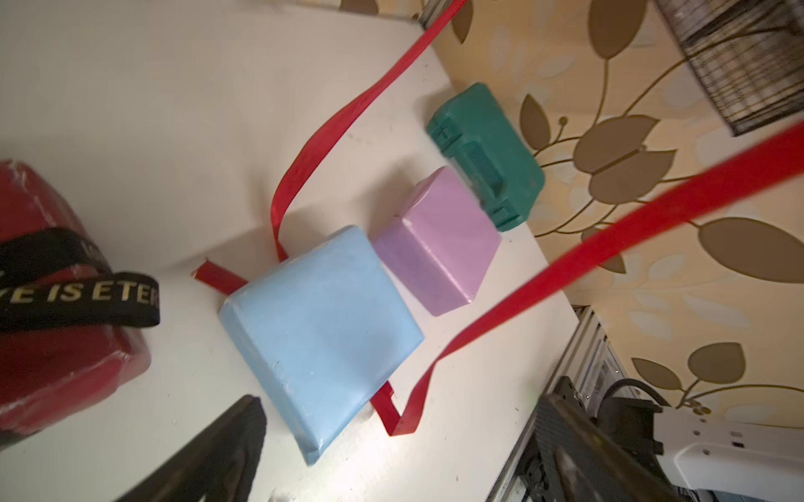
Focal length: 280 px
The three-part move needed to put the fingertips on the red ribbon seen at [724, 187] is 97 millimeters right, 66 millimeters up and 21 millimeters forward.
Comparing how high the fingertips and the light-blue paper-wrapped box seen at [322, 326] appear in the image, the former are lower.
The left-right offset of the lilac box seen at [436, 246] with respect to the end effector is 42 millimeters right.
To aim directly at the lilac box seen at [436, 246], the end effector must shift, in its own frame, down.
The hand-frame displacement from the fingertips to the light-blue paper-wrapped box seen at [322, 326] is 65 millimeters left, 69 millimeters down and 118 millimeters forward.
